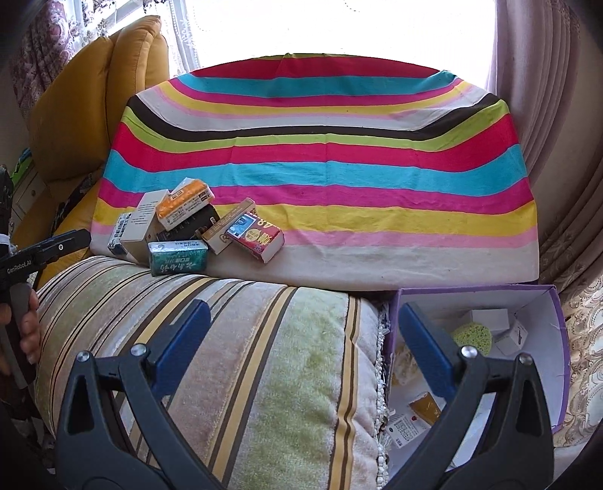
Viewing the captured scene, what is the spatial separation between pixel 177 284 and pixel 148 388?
0.567ft

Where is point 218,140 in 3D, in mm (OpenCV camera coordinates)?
(-192, -210, 462)

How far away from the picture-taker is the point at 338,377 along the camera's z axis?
0.131 m

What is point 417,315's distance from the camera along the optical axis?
88 mm

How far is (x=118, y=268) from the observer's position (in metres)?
0.220

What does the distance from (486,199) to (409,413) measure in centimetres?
34.7

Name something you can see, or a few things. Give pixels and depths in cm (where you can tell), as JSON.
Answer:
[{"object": "purple-rimmed box", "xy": [553, 302]}, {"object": "white carton", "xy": [489, 319], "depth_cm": 24.5}, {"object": "yellow-green sponge", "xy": [472, 336], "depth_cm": 23.1}]

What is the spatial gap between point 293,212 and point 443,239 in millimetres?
205

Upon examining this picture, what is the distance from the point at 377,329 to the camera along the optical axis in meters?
0.209

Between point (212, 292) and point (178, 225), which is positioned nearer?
point (212, 292)

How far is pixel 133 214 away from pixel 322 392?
1.043 feet

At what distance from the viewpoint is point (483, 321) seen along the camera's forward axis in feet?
0.803

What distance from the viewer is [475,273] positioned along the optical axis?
0.231 meters

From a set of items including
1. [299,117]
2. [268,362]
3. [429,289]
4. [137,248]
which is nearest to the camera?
[268,362]

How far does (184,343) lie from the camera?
77 millimetres

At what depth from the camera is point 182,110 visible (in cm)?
49.3

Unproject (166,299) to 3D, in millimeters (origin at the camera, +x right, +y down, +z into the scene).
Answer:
(-120, 57, 170)

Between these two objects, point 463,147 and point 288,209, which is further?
point 463,147
